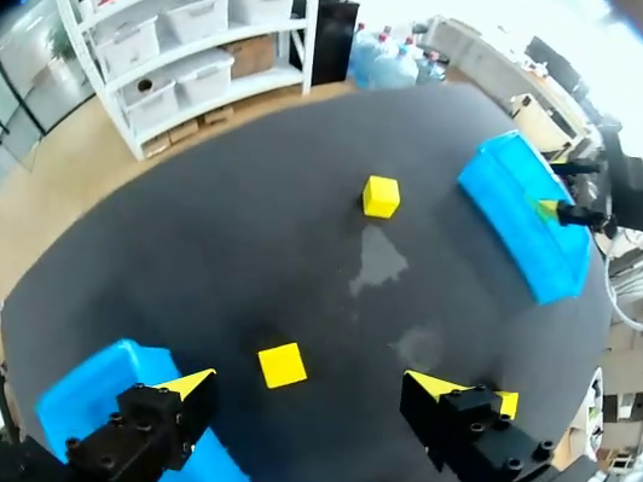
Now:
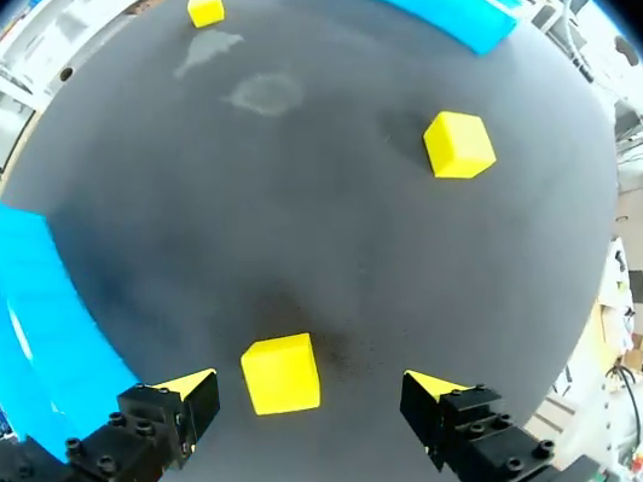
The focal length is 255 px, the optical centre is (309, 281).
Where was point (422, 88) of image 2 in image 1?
[497, 352]
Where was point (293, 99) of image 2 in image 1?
[433, 361]
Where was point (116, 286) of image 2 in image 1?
[282, 459]
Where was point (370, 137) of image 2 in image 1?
hidden
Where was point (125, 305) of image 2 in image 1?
[288, 471]
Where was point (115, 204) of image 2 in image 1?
[290, 400]
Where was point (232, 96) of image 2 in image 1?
[399, 343]
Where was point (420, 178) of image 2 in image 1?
hidden
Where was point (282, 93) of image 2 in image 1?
[429, 353]
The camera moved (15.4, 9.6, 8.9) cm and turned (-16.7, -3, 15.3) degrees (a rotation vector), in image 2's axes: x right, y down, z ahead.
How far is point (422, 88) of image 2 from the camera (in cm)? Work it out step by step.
Match in image 1: (497, 352)
Lens distortion: too large to triangulate
Depth ≈ 13.3 cm
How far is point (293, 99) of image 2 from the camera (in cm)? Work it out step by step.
Match in image 1: (433, 361)
Lens distortion: too large to triangulate
Depth ≈ 13.5 cm
